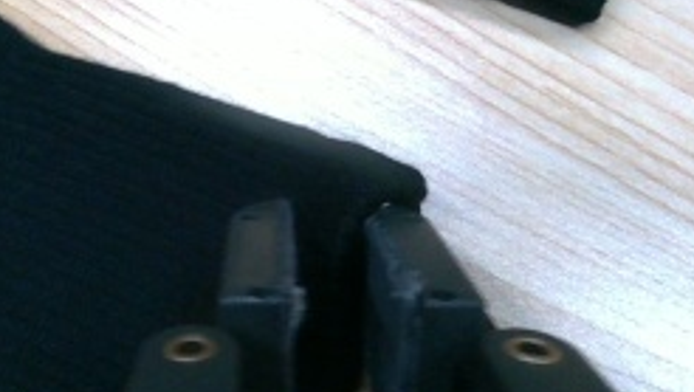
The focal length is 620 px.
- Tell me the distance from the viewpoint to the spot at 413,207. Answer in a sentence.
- That's 10.8 centimetres.
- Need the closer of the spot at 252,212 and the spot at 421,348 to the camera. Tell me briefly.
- The spot at 421,348, I think.
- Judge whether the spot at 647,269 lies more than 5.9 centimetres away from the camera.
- Yes
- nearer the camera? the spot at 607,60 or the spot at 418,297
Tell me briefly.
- The spot at 418,297, I think.
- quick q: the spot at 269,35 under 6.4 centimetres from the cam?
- No
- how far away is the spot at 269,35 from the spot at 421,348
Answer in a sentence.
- I get 8.5 centimetres.
